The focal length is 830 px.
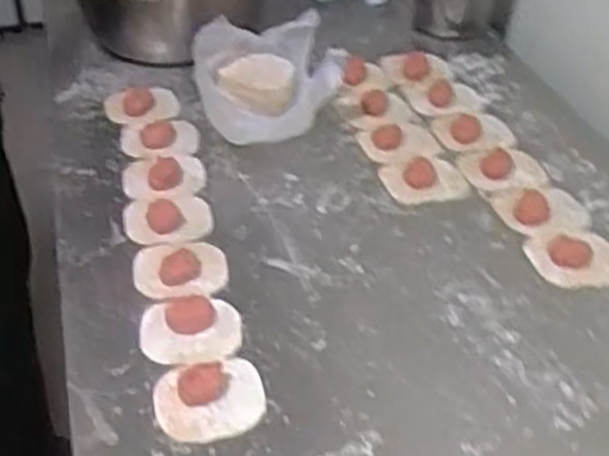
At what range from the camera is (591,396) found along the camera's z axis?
648 millimetres

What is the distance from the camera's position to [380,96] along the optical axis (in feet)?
3.183

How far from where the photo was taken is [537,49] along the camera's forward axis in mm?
1197

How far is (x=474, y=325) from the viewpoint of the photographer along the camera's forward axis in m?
0.706

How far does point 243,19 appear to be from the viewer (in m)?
1.023

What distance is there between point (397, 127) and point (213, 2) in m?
0.271

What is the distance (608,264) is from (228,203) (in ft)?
1.190

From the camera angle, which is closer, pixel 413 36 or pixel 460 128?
pixel 460 128

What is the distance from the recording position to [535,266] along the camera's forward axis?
75.7 centimetres

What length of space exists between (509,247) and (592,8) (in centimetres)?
53.4

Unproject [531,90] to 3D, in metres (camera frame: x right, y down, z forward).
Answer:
(0.275, -0.167, 1.007)

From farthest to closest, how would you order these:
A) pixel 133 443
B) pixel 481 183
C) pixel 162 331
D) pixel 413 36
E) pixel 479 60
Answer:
pixel 413 36 → pixel 479 60 → pixel 481 183 → pixel 162 331 → pixel 133 443

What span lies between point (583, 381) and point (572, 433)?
2.17 inches

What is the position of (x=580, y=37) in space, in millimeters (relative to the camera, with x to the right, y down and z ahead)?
(394, -272, 1188)

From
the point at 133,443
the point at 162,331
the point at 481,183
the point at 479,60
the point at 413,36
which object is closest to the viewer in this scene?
the point at 133,443

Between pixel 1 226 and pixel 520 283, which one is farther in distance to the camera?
pixel 1 226

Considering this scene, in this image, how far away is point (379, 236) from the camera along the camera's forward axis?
80.1 centimetres

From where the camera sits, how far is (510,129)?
915mm

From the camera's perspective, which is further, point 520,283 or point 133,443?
point 520,283

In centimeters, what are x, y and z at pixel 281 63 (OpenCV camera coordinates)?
(-2.6, -18.2, 91.6)

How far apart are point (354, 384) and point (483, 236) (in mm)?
223

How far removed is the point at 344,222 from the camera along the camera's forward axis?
0.812m

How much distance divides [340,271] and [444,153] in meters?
0.205
